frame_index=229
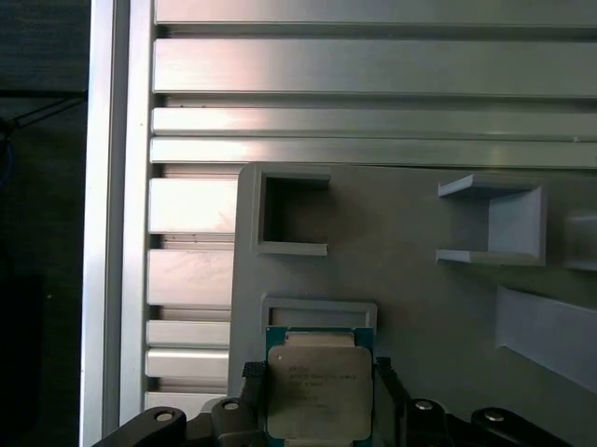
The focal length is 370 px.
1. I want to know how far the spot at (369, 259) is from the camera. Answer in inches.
About 7.8 inches
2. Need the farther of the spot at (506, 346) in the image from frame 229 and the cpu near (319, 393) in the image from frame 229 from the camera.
The spot at (506, 346) in the image from frame 229
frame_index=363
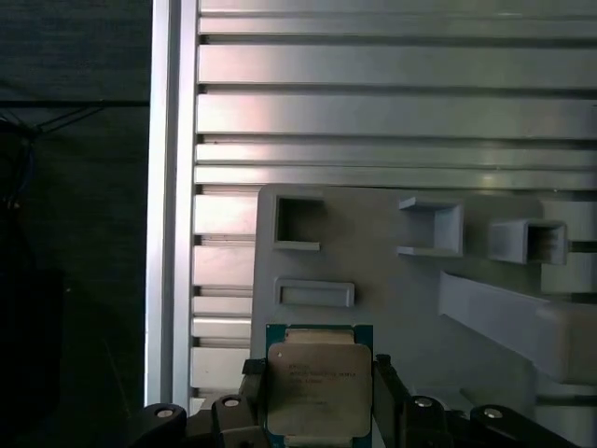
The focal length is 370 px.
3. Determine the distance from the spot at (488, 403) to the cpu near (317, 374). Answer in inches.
About 7.9 inches
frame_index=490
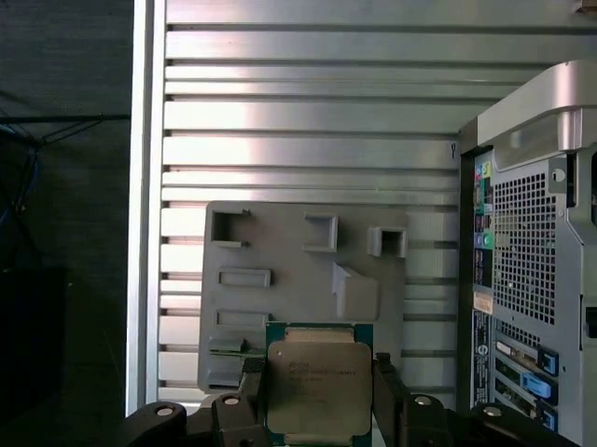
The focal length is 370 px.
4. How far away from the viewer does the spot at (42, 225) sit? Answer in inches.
About 50.4 inches
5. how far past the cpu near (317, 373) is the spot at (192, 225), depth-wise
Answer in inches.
About 10.2 inches
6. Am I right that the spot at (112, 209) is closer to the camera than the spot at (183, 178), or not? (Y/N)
N
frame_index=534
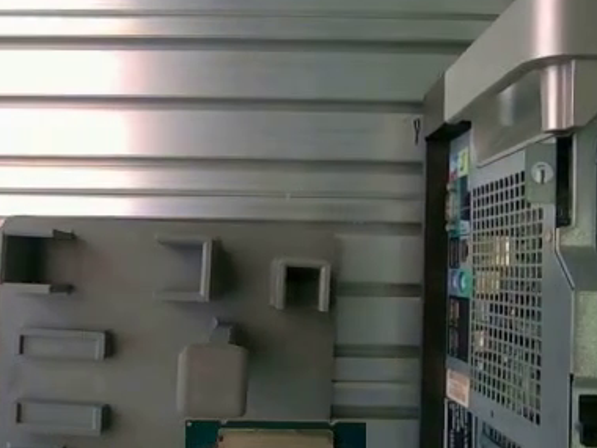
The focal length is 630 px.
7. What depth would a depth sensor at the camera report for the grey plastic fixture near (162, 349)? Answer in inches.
About 15.4 inches
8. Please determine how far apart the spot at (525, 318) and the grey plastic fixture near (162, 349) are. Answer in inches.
About 8.6 inches
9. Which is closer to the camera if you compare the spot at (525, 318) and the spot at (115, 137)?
The spot at (525, 318)
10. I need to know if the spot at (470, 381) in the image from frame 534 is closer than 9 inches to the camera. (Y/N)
N
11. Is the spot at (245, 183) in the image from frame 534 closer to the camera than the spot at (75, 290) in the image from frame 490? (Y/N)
Y
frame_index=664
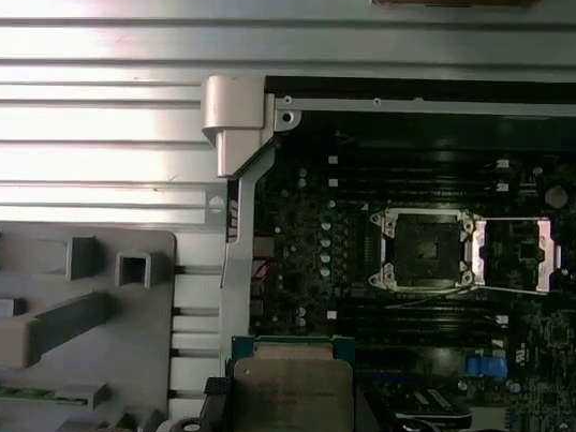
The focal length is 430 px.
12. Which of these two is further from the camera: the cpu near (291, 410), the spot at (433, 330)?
The spot at (433, 330)
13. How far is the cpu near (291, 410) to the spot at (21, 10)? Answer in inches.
About 18.1 inches
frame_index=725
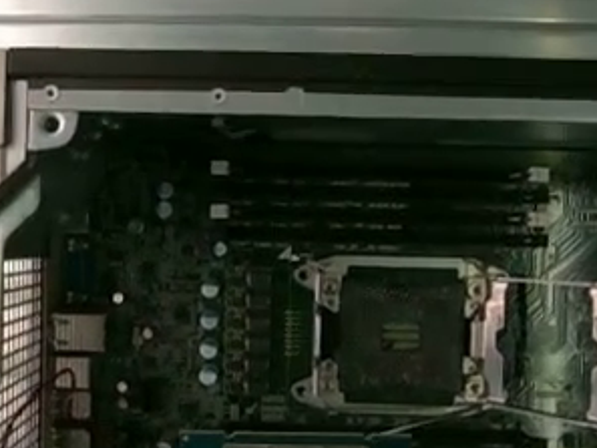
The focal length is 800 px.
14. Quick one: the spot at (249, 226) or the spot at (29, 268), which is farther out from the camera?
The spot at (249, 226)
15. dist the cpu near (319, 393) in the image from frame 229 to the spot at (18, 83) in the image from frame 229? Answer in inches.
About 54.1 inches
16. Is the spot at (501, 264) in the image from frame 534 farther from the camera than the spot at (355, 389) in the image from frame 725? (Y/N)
N
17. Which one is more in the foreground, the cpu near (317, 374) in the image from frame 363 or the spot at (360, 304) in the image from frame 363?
The cpu near (317, 374) in the image from frame 363
